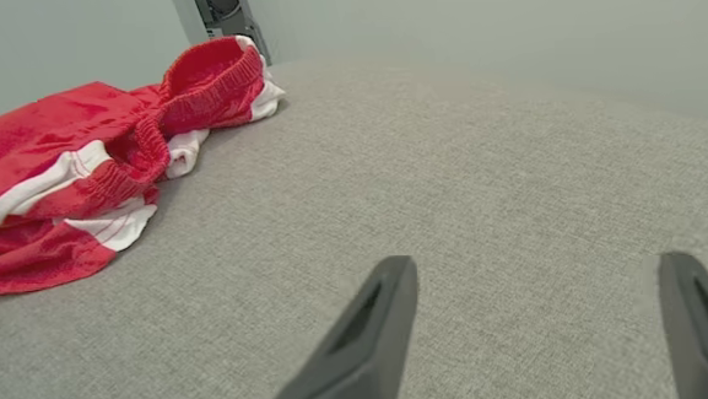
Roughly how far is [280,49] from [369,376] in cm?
115.5

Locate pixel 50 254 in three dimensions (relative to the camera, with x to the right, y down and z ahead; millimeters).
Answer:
(-151, 29, 355)

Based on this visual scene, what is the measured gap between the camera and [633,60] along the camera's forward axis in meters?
0.660

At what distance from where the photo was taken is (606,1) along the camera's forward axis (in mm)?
652

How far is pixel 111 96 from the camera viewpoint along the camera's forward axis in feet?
1.587

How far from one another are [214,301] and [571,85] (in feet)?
1.936

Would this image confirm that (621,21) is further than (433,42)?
No

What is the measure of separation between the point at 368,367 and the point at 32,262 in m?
0.322

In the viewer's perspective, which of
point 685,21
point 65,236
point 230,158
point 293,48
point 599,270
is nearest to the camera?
point 599,270

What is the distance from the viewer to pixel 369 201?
1.110ft

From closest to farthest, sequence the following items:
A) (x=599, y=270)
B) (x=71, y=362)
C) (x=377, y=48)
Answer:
(x=599, y=270)
(x=71, y=362)
(x=377, y=48)

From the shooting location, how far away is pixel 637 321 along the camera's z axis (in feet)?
0.719

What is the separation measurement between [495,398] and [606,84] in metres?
0.596

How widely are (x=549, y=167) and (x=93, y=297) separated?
24.2cm

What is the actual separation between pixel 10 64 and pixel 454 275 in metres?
0.734

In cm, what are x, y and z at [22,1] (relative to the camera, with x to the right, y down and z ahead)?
(-37.3, -22.8, 81.5)

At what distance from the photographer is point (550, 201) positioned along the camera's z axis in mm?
298

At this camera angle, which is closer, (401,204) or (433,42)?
(401,204)

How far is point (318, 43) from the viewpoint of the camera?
43.17 inches

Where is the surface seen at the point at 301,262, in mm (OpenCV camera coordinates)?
(-24, 31, 310)

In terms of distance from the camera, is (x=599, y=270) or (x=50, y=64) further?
(x=50, y=64)

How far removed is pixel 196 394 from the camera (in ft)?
0.854

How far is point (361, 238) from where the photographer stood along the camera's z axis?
0.312m
